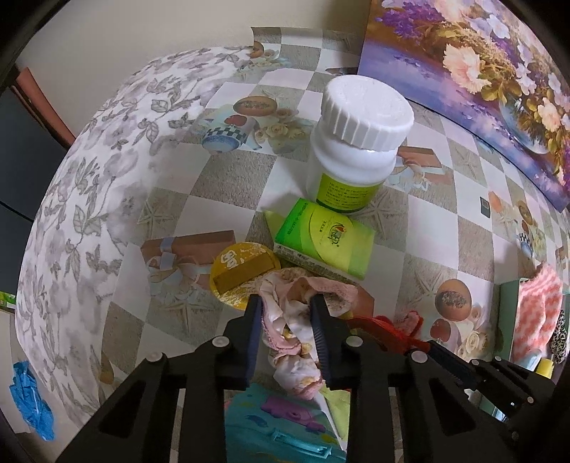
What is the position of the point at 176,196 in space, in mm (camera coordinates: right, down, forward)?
(-103, -46, 187)

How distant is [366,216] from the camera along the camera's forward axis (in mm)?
178

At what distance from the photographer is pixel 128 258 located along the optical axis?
17.1 cm

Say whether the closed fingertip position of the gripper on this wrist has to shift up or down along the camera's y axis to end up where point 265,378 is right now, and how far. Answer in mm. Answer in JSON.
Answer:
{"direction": "down", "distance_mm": 67}

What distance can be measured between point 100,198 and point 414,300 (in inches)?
13.86

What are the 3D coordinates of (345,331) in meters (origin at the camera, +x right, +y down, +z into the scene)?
(0.027, 0.038, 0.088)

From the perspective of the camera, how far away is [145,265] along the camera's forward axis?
169 millimetres

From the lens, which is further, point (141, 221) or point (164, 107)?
point (164, 107)

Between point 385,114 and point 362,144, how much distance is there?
20mm

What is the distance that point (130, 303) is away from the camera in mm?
159

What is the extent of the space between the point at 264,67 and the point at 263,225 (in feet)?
0.868

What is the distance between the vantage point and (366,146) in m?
0.095

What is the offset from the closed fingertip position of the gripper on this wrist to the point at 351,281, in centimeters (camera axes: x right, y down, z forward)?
(4.2, -1.1, 0.1)

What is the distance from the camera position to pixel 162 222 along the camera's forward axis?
0.590ft

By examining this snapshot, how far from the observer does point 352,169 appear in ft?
0.373

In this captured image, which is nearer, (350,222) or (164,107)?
(350,222)

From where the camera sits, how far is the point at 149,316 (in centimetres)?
15.6

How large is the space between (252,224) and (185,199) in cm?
7.1

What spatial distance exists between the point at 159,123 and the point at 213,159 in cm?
12.5

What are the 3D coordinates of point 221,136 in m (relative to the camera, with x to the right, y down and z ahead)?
(-0.067, -0.116, 0.207)

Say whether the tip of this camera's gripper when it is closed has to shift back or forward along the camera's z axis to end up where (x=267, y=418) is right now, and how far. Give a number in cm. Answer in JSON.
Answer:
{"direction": "back", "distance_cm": 4.0}

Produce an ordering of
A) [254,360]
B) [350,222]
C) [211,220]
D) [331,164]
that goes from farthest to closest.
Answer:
[211,220] > [350,222] > [331,164] > [254,360]

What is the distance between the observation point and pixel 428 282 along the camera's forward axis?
160 millimetres

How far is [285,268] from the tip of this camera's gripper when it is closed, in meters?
0.024

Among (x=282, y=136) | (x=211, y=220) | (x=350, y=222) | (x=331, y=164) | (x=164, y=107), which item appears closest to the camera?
(x=331, y=164)

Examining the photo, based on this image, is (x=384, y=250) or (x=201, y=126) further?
(x=201, y=126)

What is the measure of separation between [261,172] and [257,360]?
0.525 feet
